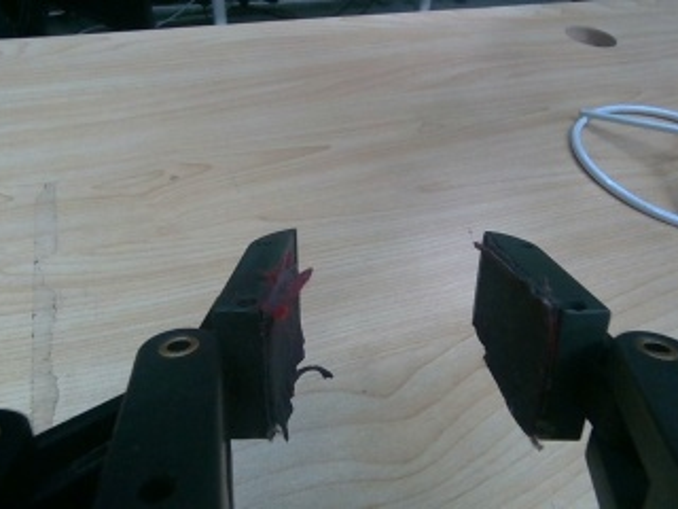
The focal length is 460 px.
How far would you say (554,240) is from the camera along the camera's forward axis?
0.792ft

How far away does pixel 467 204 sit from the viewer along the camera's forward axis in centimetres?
25.7

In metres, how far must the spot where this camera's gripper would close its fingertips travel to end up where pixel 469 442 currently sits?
0.093

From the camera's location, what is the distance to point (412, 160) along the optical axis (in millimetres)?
282

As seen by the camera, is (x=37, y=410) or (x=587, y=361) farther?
(x=37, y=410)

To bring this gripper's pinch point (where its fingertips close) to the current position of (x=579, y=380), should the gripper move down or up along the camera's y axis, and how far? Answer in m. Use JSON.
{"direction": "down", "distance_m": 0.019}

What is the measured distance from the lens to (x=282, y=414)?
3.38 inches

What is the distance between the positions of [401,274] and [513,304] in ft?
0.431

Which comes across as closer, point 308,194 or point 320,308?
point 320,308

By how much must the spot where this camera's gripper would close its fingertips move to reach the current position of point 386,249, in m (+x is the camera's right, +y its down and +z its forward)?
(0.012, -0.005, 0.118)

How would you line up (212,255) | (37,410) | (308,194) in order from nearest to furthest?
(37,410) → (212,255) → (308,194)

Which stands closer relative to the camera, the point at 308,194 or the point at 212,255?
the point at 212,255

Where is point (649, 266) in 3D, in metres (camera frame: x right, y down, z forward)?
(0.161, 0.006, 0.234)

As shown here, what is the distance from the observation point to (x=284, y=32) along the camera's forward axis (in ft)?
1.298

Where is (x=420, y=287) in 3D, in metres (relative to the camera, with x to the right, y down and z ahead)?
(0.038, 0.015, 0.214)

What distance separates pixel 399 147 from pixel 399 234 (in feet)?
0.258

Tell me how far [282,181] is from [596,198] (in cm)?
18.5

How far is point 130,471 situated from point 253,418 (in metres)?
0.031

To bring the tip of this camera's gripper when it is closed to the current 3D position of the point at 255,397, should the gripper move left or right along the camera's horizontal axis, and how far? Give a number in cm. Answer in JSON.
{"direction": "left", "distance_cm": 2.6}

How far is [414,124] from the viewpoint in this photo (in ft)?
1.020

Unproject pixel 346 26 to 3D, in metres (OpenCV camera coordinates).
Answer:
(0.007, -0.207, 0.416)

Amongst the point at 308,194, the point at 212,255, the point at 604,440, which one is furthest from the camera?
the point at 308,194

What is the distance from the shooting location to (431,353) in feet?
0.625

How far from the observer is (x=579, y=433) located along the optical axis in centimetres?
7.9

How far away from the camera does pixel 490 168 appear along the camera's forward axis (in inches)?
11.09

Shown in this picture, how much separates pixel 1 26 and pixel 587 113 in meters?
1.418

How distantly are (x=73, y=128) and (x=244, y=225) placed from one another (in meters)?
0.137
